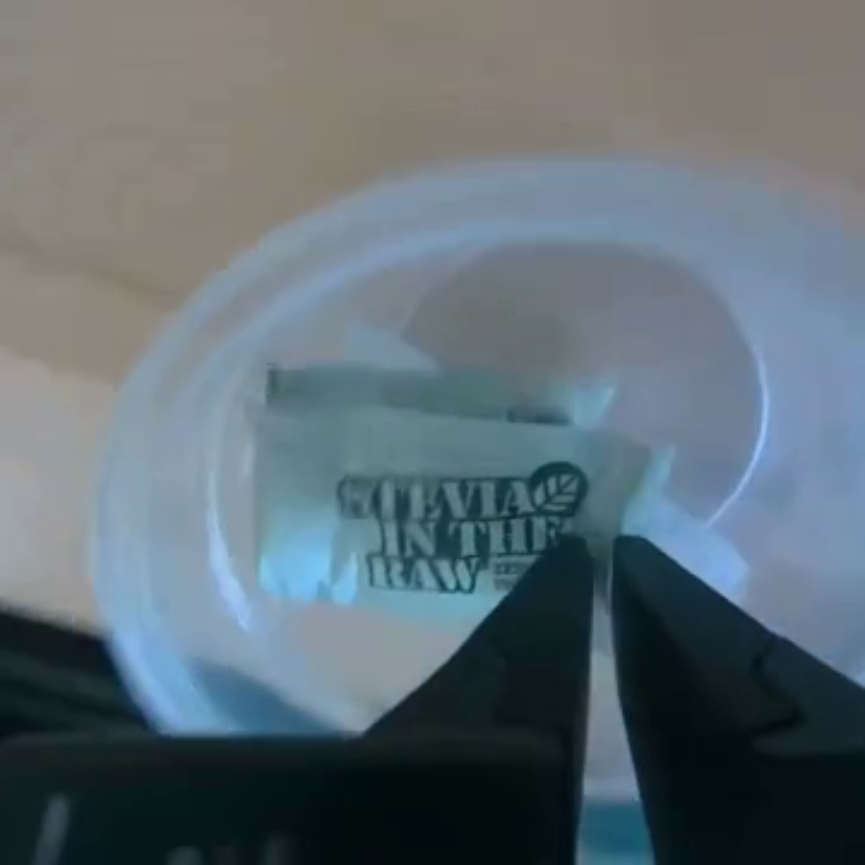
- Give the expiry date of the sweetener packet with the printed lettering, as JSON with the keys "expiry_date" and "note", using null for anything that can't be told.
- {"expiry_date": null, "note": "The expiry date can't be told from this photo."}
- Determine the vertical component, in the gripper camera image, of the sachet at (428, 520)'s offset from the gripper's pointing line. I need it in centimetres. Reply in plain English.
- Go 0.3 centimeters up.
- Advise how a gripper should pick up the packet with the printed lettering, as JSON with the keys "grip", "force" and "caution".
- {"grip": "pinch it by an edge or across its narrow side", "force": "light", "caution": "avoid tearing the packet or knocking the container's rim"}
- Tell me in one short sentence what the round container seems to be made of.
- The round container seems to be made of translucent plastic.
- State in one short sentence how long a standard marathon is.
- A standard marathon is 42.195 kilometres long.
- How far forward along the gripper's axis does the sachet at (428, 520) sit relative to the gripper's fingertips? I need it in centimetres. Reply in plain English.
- The sachet at (428, 520) is 0.8 centimeters ahead.
